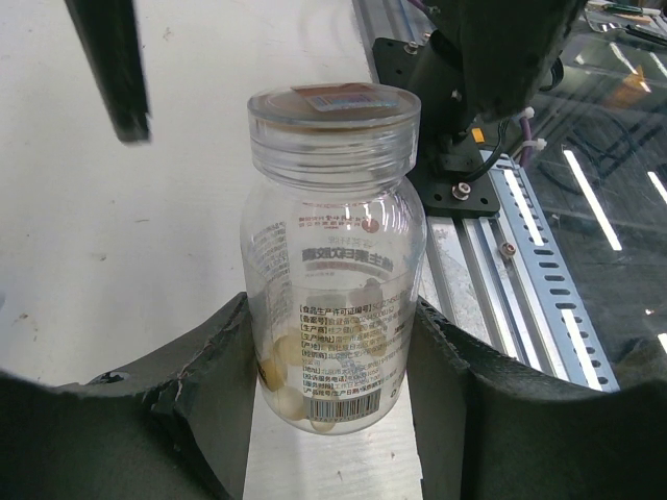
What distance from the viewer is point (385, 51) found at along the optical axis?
37.2 cm

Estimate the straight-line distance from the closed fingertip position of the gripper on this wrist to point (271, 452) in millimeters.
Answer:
88

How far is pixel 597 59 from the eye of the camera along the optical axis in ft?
1.665

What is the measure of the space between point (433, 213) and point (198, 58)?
212 mm

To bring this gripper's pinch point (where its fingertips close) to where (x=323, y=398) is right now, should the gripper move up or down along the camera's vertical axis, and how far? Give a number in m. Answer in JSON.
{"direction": "down", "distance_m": 0.022}

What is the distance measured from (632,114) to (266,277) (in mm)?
533

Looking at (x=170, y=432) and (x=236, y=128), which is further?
(x=236, y=128)

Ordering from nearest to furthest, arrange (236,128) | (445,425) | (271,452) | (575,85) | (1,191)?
(445,425)
(271,452)
(1,191)
(236,128)
(575,85)

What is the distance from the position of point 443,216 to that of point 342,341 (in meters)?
0.216

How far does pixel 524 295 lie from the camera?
0.281 meters

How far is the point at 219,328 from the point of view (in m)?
0.106

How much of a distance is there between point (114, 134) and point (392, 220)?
228mm

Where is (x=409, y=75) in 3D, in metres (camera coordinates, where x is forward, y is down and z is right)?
(0.362, -0.159, 0.067)

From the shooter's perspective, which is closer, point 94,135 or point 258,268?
point 258,268

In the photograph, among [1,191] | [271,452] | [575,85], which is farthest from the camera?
[575,85]

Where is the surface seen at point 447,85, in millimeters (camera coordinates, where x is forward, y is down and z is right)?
(283, -117, 79)

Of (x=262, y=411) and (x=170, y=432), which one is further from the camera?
(x=262, y=411)

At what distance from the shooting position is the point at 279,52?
0.340m

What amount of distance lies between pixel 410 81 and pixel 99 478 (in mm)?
320

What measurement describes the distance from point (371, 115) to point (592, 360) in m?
0.268

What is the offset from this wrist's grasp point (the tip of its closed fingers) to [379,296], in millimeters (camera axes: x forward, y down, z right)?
(-49, -8, 11)

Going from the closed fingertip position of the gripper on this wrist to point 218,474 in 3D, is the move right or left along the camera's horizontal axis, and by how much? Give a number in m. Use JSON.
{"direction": "left", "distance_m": 0.026}

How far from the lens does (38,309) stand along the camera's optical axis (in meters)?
0.192

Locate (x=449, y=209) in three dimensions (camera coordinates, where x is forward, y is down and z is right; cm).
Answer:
(29.5, -3.2, 8.3)

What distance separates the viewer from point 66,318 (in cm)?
19.3

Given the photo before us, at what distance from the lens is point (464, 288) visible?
0.888ft

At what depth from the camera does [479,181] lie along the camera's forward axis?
0.317 m
